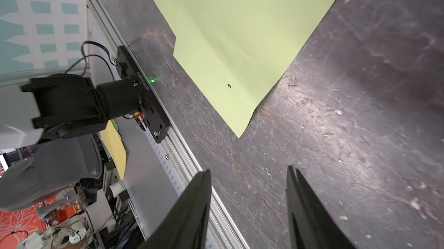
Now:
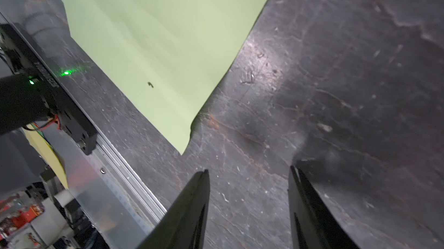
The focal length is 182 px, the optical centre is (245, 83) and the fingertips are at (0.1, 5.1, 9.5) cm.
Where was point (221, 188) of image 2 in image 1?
[265, 164]
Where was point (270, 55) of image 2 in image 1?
[306, 69]
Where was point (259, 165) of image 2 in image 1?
[295, 142]
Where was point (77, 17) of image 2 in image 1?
[184, 44]
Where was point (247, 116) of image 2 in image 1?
[290, 107]
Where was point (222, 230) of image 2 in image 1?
[262, 203]
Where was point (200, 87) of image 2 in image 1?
[262, 87]
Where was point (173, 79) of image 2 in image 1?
[245, 83]
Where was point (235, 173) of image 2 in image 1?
[278, 149]
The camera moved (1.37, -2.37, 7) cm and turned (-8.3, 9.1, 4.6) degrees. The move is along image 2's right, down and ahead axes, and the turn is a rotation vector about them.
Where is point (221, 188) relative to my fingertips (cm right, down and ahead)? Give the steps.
Match in image 1: (265, 164)
Lens distortion: small
With the camera's turn undone = (265, 164) rotated by (8.3, -9.1, -4.6) degrees = (241, 133)
Parallax in y = 133 - 188 = -55 px
Pixels from centre = 133 - 83 = 50 px
Depth = (focal length * move down - pixels from centre * move ahead) / parallax = (182 * (-2.37) - 50 * 7) / (-55) = (-431.34 - 350) / (-55) = -781.34 / (-55) = 14.2 cm
Right of the camera ~ -1.9 cm
Down from the camera ~ 7.7 cm
From the fingertips = (right, down, depth) - fingertips = (-1.9, 7.7, 14.2) - (0.1, 5.1, 9.5) = (-2.0, 2.6, 4.7) cm
Between the fingers? no
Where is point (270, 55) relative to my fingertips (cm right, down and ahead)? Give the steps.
Match in image 1: (306, 69)
Lens distortion: small
With the camera's turn undone = (306, 69) rotated by (8.3, -9.1, -4.6) degrees = (274, 39)
Parallax in y = 39 - 55 = -16 px
Pixels from centre = 39 - 83 = -44 px
Depth = (focal length * move down - pixels from centre * move ahead) / parallax = (182 * (-2.37) - (-44) * 7) / (-16) = (-431.34 - (-308)) / (-16) = -123.34 / (-16) = 7.7 cm
Right of the camera = (x - centre x) * depth / focal length = (270 - 245) * 7.7 / 182 = 1.1 cm
Down from the camera = (y - centre y) * depth / focal length = (55 - 83) * 7.7 / 182 = -1.2 cm
From the fingertips = (right, down, depth) - fingertips = (1.1, -1.2, 7.7) - (0.1, 5.1, 9.5) = (1.0, -6.3, -1.8) cm
Between the fingers? no
